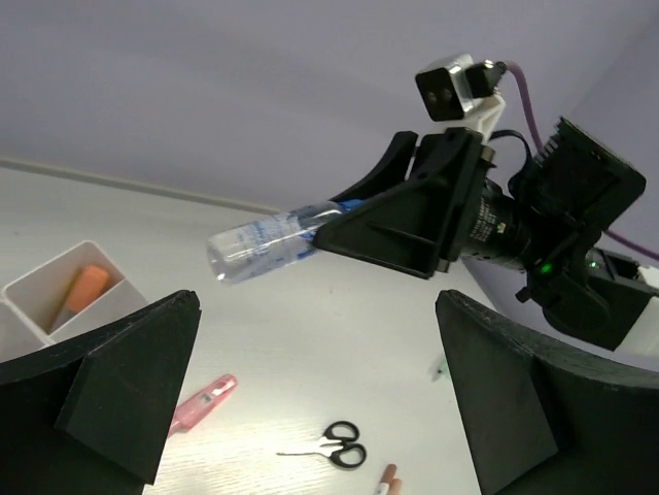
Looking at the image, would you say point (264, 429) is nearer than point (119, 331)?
No

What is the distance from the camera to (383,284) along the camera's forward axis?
80.1 centimetres

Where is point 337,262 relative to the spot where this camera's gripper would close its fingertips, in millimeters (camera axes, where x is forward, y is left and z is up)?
(634, -15, -1)

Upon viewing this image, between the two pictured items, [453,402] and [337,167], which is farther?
[337,167]

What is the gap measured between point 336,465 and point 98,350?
0.463 metres

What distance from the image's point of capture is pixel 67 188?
60.5 cm

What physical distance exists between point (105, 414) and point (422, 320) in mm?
726

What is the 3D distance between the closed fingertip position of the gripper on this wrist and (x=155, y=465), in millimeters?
73

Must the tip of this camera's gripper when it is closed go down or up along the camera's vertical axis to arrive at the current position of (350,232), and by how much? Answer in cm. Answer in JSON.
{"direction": "up", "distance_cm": 2.9}

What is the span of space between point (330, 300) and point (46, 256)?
412 millimetres

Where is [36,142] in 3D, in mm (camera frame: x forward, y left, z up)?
(616, 457, 171)

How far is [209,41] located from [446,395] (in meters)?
0.661

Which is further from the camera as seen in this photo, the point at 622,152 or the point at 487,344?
the point at 622,152

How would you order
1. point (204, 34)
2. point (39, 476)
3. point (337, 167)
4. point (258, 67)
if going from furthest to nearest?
point (337, 167) > point (258, 67) > point (204, 34) > point (39, 476)

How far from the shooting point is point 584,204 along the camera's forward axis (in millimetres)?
284

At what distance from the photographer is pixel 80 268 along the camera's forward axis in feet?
1.261

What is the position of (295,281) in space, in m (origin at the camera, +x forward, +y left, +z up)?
(0.689, 0.064, -0.047)

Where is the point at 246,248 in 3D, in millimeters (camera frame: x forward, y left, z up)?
(220, 47, 3)

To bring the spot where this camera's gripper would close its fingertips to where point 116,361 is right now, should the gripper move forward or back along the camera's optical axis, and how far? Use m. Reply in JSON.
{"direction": "back", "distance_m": 0.054}

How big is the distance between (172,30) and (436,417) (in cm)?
68.7

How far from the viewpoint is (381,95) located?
739 mm

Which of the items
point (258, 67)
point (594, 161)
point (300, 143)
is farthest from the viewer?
point (300, 143)

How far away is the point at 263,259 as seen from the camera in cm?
22.4

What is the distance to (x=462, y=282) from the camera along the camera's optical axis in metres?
0.960

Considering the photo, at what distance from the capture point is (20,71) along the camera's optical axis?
54.8cm

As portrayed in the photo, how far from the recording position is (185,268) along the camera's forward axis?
23.57 inches

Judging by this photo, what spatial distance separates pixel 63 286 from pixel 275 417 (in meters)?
0.277
